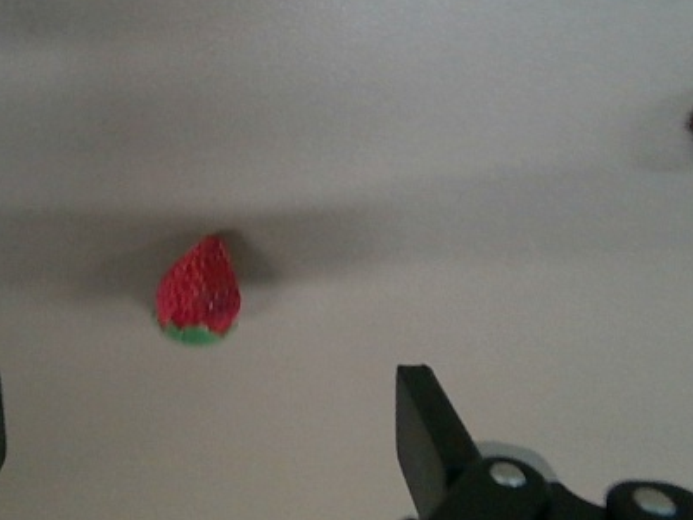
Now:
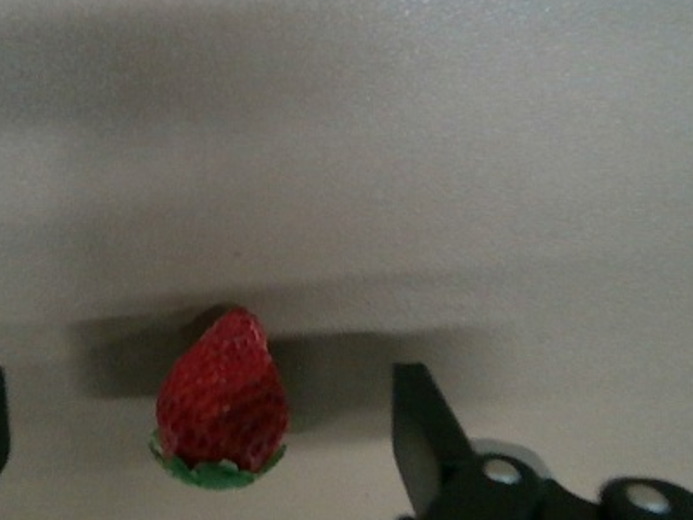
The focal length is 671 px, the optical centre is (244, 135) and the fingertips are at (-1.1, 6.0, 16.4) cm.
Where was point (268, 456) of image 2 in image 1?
[229, 324]
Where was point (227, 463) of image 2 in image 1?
[202, 327]
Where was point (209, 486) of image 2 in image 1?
[189, 343]
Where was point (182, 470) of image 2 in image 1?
[172, 332]
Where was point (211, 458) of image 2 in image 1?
[193, 323]
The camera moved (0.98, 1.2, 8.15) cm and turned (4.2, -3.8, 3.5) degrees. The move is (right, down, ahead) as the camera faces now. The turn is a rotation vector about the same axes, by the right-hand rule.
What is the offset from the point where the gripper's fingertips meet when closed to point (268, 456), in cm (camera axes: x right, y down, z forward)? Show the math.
In image 1: (229, 324)
Lens distortion: small
Corrected for the turn = (229, 324) rotated by (-4.2, 3.8, -3.5) degrees = (287, 378)
Disparity in y = 378 - 456 = -78 px
Pixels from centre = 378 - 135 = 243 px
Depth = (focal length * move down - pixels from centre * move ahead) / disparity = (671 * 1.2 - 243 * 8.15) / (-78) = (805.2 - 1980.45) / (-78) = -1175.25 / (-78) = 15.1 cm
Right of the camera = (x - centre x) * depth / focal length = (268 - 244) * 15.1 / 671 = 0.5 cm
Down from the camera = (y - centre y) * depth / focal length = (456 - 135) * 15.1 / 671 = 7.2 cm
Offset = (right, down, depth) - fingertips = (0.5, 7.2, 15.1) - (-1.1, 6.0, 16.4) = (1.6, 1.2, -1.3) cm
Is that point where the fingertips would close? maybe
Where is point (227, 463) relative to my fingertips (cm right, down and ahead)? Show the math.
In image 1: (202, 327)
Lens distortion: small
Corrected for the turn = (202, 327) rotated by (-4.2, 3.8, -3.5) degrees = (260, 382)
Disparity in y = 382 - 463 = -81 px
Pixels from centre = 382 - 135 = 247 px
Depth = (focal length * move down - pixels from centre * move ahead) / disparity = (671 * 1.2 - 247 * 8.15) / (-81) = (805.2 - 2013.05) / (-81) = -1207.85 / (-81) = 14.9 cm
Right of the camera = (x - centre x) * depth / focal length = (227 - 244) * 14.9 / 671 = -0.4 cm
Down from the camera = (y - centre y) * depth / focal length = (463 - 135) * 14.9 / 671 = 7.3 cm
Offset = (right, down, depth) - fingertips = (-0.4, 7.3, 14.9) - (-1.1, 6.0, 16.4) = (0.7, 1.3, -1.5) cm
Is that point where the fingertips would close? maybe
